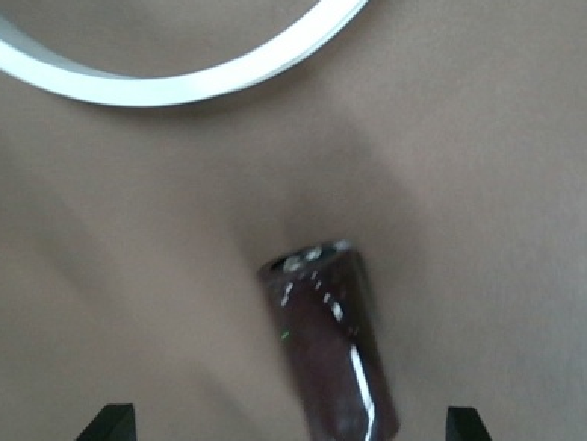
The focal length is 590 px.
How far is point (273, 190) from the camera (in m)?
0.187
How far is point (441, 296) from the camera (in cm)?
19.1
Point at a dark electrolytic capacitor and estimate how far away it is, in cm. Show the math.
Location: (313, 284)
Opposite edges: (291, 365), (374, 338)
Size in the image = √((374 − 291)² + (365 − 338)²) = 87 px
Actual size ≈ 2.7 cm
Distance from the camera = focal length × actual size ÷ size in the image = 590 × 2.7 ÷ 87 = 18.3 cm
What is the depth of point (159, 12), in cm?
17.6
